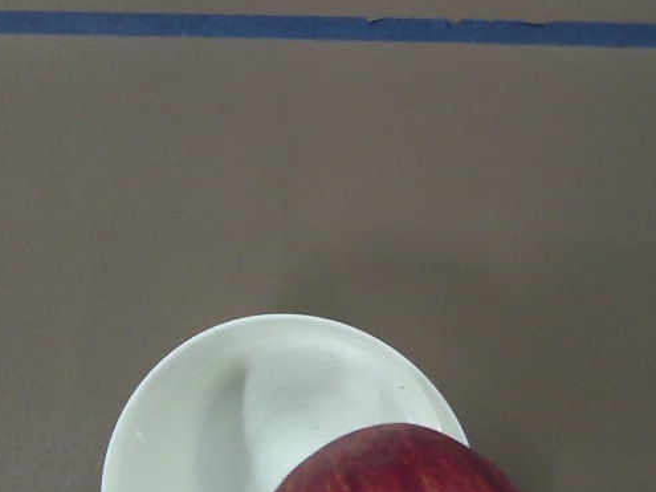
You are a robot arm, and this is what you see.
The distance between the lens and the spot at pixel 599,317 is 0.208 m.
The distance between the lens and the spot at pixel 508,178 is 0.213 m.
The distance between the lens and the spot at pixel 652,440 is 0.203 m.
